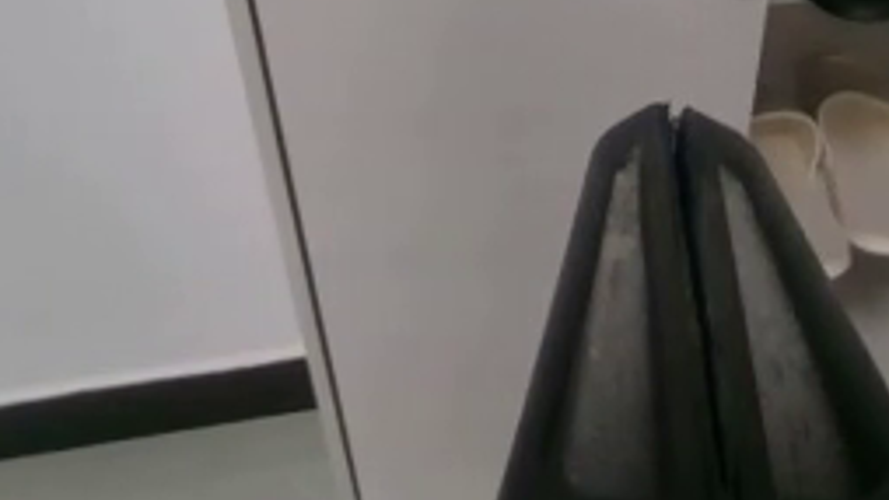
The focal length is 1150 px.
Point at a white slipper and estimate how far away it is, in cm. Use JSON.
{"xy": [799, 148], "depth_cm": 95.1}
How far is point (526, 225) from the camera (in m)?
0.72
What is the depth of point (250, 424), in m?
1.24
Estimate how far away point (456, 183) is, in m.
0.68
